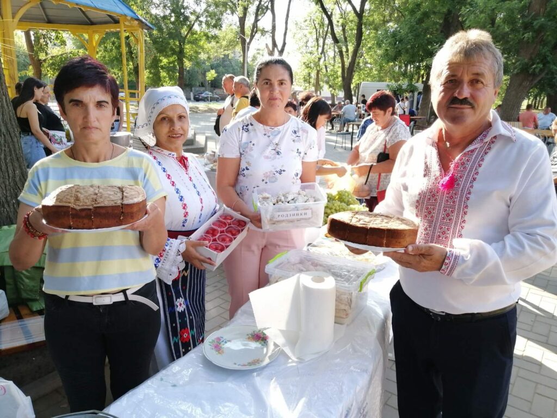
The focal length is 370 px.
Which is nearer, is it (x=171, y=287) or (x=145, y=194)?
(x=145, y=194)

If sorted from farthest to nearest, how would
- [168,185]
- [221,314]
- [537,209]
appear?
[221,314] > [168,185] > [537,209]

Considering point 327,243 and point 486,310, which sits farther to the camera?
point 327,243

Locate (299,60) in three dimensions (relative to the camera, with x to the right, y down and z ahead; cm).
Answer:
(218, -1548, 3856)

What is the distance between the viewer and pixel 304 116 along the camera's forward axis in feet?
15.3

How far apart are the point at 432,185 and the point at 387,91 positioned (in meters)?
3.02

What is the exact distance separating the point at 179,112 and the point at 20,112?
460 centimetres

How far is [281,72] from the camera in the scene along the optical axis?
2.49 metres

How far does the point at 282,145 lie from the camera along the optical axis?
2.51 m

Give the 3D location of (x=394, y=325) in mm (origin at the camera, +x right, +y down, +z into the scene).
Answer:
(590, 596, 1892)

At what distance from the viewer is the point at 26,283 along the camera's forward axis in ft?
9.23

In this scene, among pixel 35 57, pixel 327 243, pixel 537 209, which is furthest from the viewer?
pixel 35 57

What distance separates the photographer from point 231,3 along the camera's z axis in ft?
87.0

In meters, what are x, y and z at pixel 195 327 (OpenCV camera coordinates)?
(-0.50, 0.72, 2.24)

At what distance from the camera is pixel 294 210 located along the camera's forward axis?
217 cm

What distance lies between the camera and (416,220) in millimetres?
1615

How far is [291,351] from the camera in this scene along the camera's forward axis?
1588 mm

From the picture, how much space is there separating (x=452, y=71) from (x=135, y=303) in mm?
1667

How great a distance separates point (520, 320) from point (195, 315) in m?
3.52

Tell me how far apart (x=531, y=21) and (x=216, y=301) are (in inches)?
458

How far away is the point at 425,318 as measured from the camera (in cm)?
168

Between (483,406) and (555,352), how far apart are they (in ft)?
8.37
